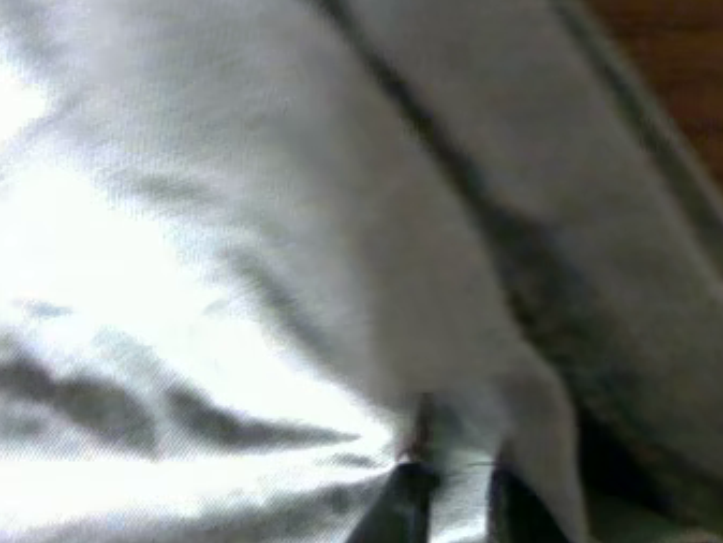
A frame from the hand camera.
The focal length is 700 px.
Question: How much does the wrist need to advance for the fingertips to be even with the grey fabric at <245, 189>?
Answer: ~5 mm

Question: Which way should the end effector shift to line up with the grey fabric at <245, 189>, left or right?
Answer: left

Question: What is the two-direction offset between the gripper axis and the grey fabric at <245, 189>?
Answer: left by 25 mm, up by 45 mm

